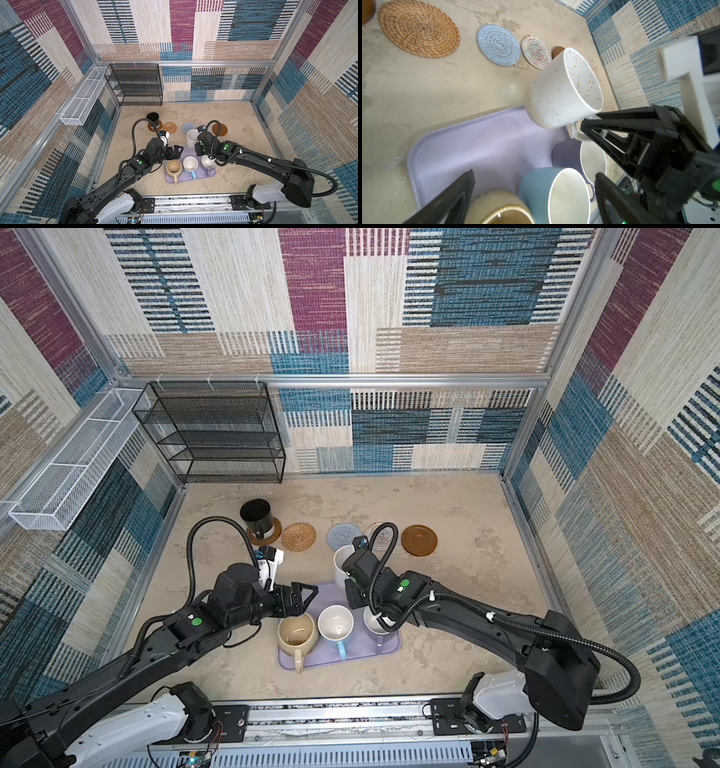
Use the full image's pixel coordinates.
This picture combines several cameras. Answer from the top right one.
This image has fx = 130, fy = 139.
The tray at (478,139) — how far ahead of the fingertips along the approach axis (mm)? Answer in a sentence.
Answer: The fingertips would draw level with the tray at (478,139) after a forward move of 115 millimetres.
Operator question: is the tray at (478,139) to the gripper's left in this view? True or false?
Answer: true
